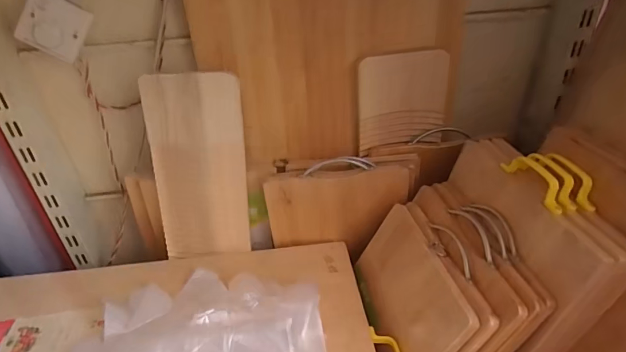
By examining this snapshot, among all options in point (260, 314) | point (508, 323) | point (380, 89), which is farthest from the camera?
point (380, 89)

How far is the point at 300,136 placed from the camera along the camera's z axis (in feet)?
2.482

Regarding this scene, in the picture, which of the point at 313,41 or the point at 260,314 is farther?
the point at 313,41

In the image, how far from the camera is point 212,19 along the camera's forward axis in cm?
63.2

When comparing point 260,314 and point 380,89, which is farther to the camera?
point 380,89

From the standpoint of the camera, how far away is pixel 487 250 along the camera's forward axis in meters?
0.548

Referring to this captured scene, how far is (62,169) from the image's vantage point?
741mm

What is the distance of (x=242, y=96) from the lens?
69.8 centimetres

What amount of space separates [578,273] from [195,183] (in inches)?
22.83

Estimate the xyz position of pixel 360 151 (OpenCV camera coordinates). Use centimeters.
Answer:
(9.1, -4.8, 76.4)

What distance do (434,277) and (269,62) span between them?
17.24 inches

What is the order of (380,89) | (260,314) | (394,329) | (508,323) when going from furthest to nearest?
(380,89) → (394,329) → (260,314) → (508,323)

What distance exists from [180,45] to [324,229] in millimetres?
414

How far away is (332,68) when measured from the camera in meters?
0.700

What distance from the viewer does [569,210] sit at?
20.09 inches

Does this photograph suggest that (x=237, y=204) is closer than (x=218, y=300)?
No

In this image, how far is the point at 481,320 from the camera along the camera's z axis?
49.6cm

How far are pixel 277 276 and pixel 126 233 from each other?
35.0cm

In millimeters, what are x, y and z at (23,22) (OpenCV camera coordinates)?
(-431, -229, 591)

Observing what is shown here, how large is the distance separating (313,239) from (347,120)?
0.236 meters

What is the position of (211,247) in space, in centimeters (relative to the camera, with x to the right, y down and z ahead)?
(-19.1, 13.5, 74.7)

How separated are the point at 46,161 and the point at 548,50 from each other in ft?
3.039

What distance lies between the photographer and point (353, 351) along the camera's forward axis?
1.892ft
